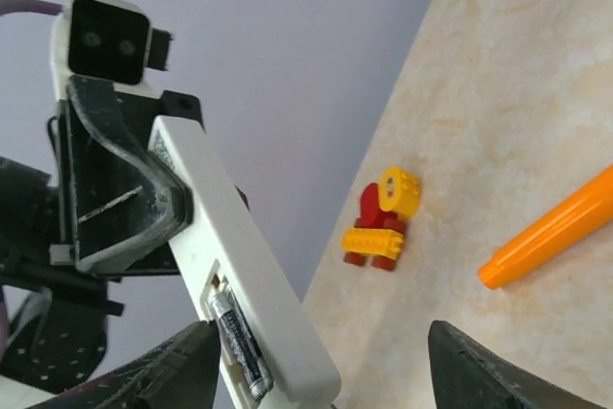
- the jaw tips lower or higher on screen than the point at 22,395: higher
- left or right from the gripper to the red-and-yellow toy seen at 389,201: right
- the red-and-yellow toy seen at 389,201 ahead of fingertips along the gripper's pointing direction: 34.6 centimeters
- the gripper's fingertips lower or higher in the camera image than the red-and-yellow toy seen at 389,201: lower
